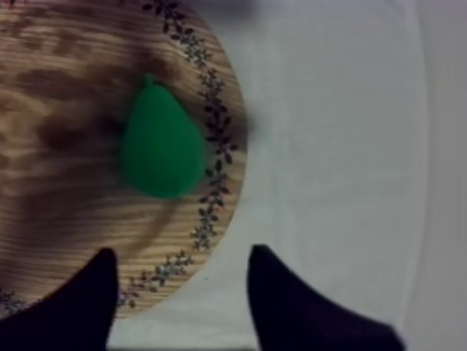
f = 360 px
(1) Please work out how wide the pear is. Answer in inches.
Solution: approx. 2.2 inches
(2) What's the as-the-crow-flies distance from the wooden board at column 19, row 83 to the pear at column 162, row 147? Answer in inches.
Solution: approx. 5.0 inches
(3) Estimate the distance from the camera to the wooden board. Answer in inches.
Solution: approx. 9.8 inches
